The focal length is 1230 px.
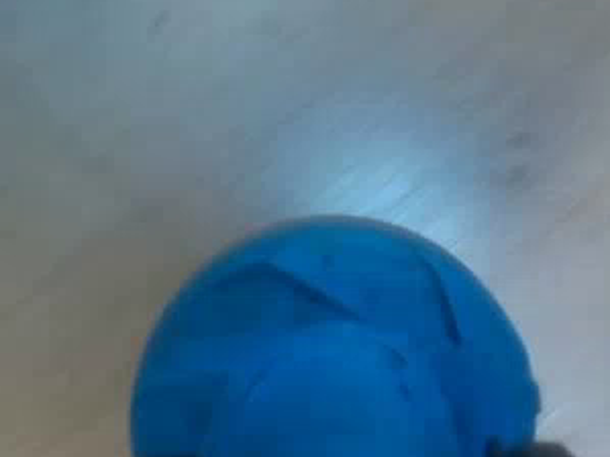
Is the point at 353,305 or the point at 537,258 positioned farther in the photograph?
the point at 537,258

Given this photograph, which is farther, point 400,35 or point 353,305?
point 400,35

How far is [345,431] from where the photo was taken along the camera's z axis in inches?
4.36

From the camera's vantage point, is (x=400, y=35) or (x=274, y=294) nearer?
(x=274, y=294)

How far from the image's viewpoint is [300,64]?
23.7cm

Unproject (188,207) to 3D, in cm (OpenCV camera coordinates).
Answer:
(-2.2, -0.4, 23.4)

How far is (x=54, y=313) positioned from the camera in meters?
0.23

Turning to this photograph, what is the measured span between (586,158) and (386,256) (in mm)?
108

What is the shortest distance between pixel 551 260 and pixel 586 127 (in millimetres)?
27

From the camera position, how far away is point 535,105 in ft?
0.80

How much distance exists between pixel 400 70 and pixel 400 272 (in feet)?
0.33

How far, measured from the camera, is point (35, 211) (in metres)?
0.23

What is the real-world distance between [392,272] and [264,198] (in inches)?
3.69

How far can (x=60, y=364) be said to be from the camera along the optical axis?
0.23 meters

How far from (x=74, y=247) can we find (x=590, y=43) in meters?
0.11

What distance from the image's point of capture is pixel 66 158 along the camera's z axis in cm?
23.2

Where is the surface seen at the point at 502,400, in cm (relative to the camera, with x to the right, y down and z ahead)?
(2.2, 1.9, 13.6)

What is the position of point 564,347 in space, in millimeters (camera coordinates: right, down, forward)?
(51, 23, 242)

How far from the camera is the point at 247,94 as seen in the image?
23.6 centimetres

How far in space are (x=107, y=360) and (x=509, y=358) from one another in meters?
0.11

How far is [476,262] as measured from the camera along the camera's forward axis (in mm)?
241
